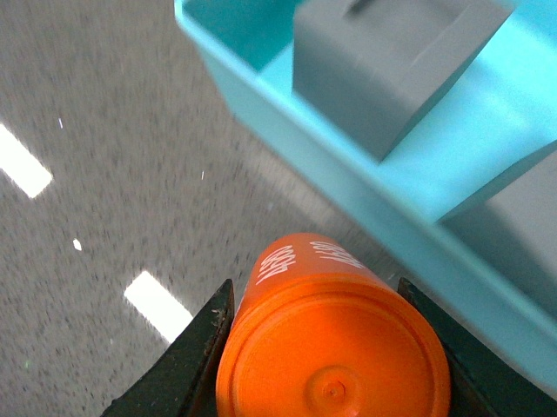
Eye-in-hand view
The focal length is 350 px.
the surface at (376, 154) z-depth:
240 millimeters
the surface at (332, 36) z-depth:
187 millimeters
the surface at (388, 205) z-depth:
158 millimeters
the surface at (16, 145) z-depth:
266 millimeters
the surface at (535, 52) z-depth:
271 millimeters
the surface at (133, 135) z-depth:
266 millimeters
